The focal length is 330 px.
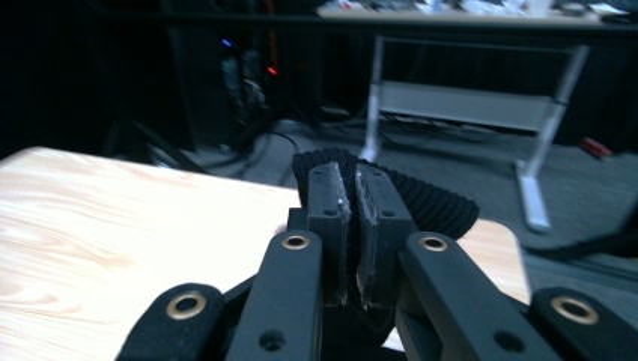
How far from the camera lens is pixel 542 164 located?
1625mm

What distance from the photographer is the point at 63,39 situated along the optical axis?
120.2 centimetres

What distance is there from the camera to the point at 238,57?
1743 millimetres

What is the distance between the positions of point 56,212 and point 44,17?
1.093 m

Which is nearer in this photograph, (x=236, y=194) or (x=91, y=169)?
(x=236, y=194)

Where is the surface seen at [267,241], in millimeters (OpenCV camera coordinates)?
(-61, 72, 386)

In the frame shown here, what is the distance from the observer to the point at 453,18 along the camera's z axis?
940 mm

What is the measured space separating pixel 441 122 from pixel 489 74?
50.2 centimetres

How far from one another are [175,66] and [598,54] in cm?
190.2

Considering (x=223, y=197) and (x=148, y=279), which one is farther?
(x=223, y=197)

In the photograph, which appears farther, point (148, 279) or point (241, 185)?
point (241, 185)

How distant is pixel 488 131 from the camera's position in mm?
1869

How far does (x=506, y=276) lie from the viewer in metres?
0.333

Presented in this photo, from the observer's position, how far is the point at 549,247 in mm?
1185

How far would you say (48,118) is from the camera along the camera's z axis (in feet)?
3.914

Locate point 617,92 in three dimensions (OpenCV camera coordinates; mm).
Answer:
(1442, -423, 1566)

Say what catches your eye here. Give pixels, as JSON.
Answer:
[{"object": "black cloth", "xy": [429, 199]}]

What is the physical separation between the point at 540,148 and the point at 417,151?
1.796ft
